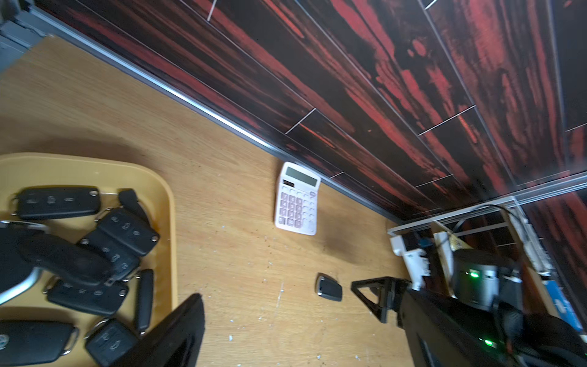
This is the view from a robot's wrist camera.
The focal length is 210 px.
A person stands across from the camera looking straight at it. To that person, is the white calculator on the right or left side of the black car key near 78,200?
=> left
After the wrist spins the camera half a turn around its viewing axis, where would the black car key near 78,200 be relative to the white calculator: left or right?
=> right
